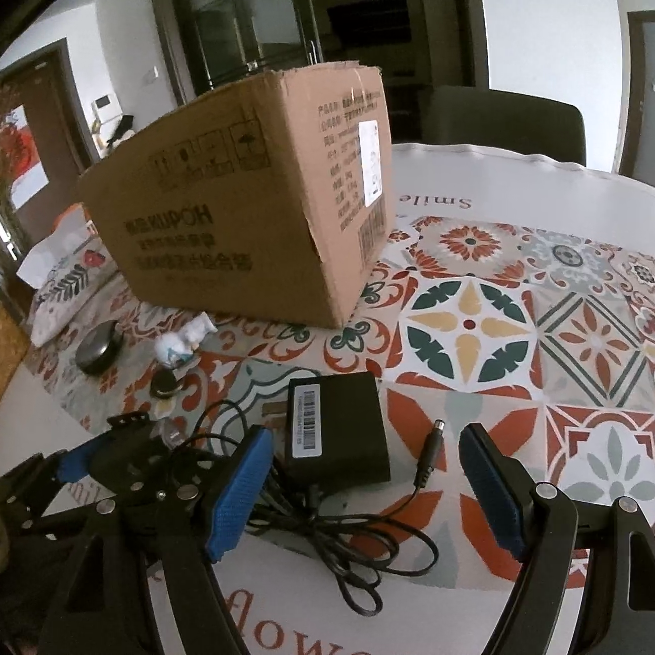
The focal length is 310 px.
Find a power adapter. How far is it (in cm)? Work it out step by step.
Pixel: (335, 449)
Edge pixels: (286, 439), (384, 429)
Apparent span = √((384 − 286)² + (439 − 429)²) = 99 px
Actual span ≈ 4.0 cm
Distance = focal length × actual span ÷ apparent span = 310 × 4.0 ÷ 99 = 12.5 cm
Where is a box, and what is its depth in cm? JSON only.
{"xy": [251, 201], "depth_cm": 13.0}
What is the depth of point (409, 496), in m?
0.129
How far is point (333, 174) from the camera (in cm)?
13.8
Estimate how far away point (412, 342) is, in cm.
18.5
